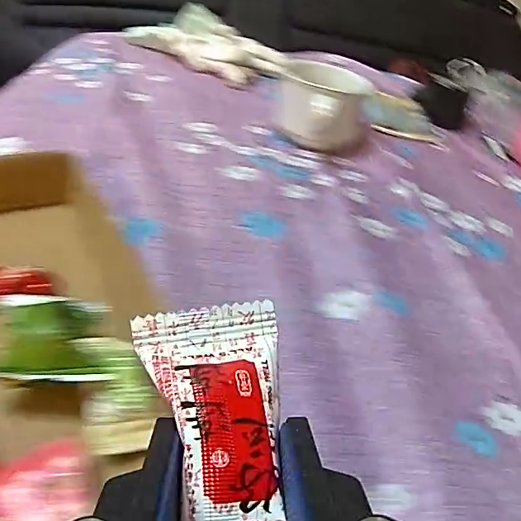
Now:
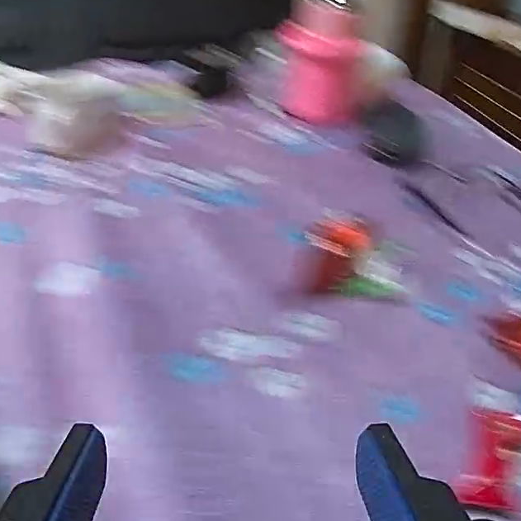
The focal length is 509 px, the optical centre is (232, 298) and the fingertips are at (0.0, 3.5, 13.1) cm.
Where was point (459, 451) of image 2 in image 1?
out of view
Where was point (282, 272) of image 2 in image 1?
out of view
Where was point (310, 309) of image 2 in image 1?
out of view
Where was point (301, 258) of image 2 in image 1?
out of view
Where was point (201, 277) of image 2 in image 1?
[475, 334]
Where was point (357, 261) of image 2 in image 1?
out of view
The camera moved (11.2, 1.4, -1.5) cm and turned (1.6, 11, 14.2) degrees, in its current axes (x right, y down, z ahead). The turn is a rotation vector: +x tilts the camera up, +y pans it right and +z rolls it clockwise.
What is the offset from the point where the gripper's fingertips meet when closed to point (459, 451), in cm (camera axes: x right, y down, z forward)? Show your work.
Same point in image 1: out of view, so can't triangulate
Estimated depth: about 23.2 cm
Right of the camera: about 11.5 cm
Down from the camera: about 7.8 cm
From the fingertips = (right, down, depth) - fingertips = (11.5, 7.8, 23.2) - (0.0, 3.5, 13.1) = (11.5, 4.3, 10.1) cm
Between the fingers? no
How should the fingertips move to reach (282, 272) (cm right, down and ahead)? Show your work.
Same point in image 1: out of view, so can't triangulate
Estimated depth: about 33.9 cm
Right of the camera = (x - centre x) * depth / focal length = (282 - 232) * 33.9 / 509 = 3.3 cm
Down from the camera = (y - centre y) * depth / focal length = (272 - 298) * 33.9 / 509 = -1.7 cm
From the fingertips = (right, down, depth) - fingertips = (3.3, -1.7, 33.9) - (0.0, 3.5, 13.1) = (3.3, -5.2, 20.8) cm
Between the fingers? no
